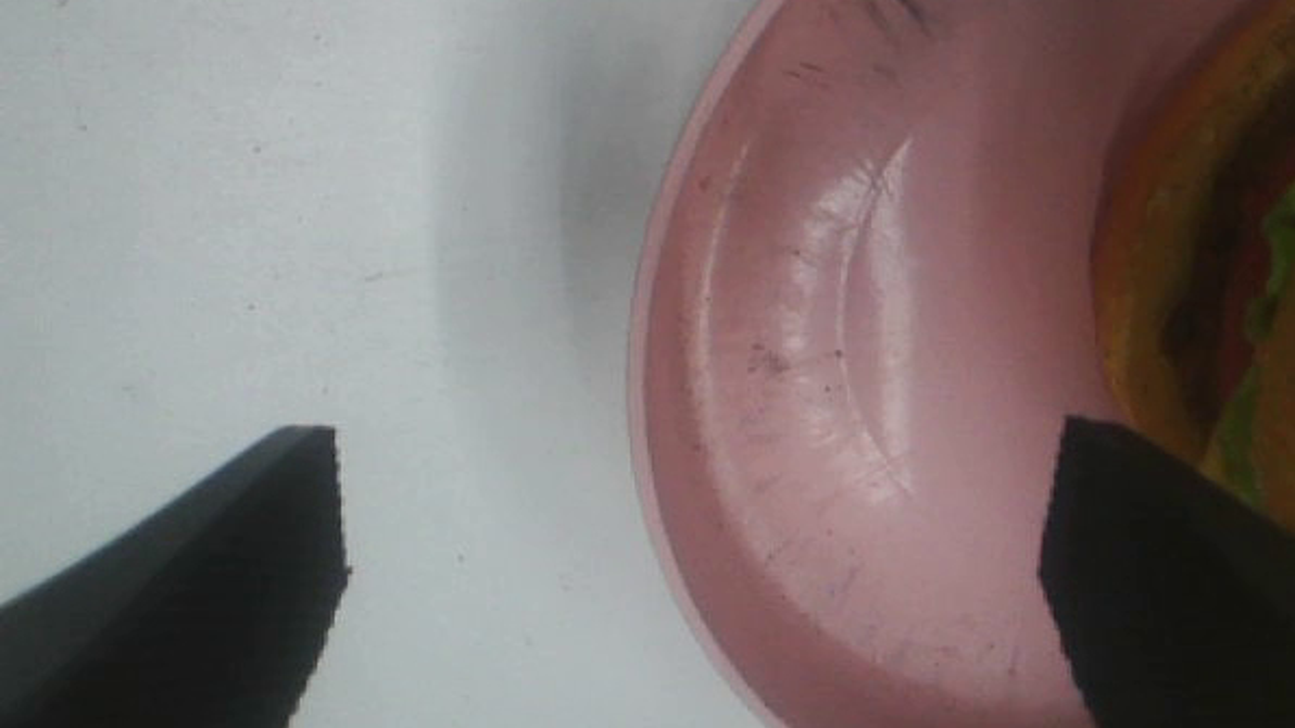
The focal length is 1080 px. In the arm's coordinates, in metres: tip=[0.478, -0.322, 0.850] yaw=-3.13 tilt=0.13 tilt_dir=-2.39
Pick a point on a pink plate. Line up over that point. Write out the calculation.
Pink plate: pixel (861, 322)
Going straight down, the gripper lands at: (644, 259)
Offset right in the image: about 0.044 m
Offset up in the image: about -0.017 m
Image right, in the arm's axes = (cos(yaw), sin(yaw)) = (cos(-3.13), sin(-3.13)) = (-1.000, -0.012)
Image up, in the arm's axes = (-sin(yaw), cos(yaw)) = (0.012, -1.000)
Move = offset right * image right + offset up * image up = 0.044 * (-1.000, -0.012) + (-0.017) * (0.012, -1.000) = (-0.044, 0.016) m
Goal = tip + move = (0.478, -0.322) + (-0.044, 0.016) = (0.434, -0.306) m
Length of the move = sqrt((-0.044)^2 + 0.016^2) = 0.047 m
Already lined up (within 0.02 m)? 0.047 >= 0.02, so no
